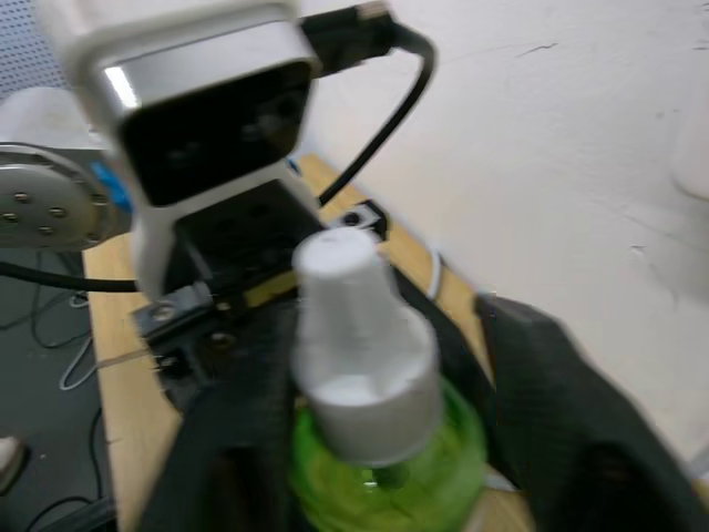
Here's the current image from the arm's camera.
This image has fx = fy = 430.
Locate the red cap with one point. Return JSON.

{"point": null}

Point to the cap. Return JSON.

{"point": [355, 331]}

